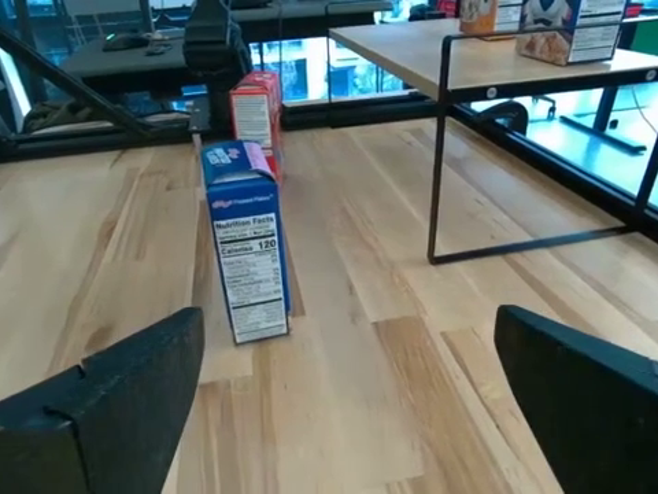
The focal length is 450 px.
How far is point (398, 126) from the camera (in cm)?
71.6
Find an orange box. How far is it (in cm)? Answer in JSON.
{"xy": [257, 98], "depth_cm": 45.5}
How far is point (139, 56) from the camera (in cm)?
105.3
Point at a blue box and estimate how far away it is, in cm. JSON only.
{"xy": [239, 179], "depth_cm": 25.6}
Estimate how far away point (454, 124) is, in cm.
71.2
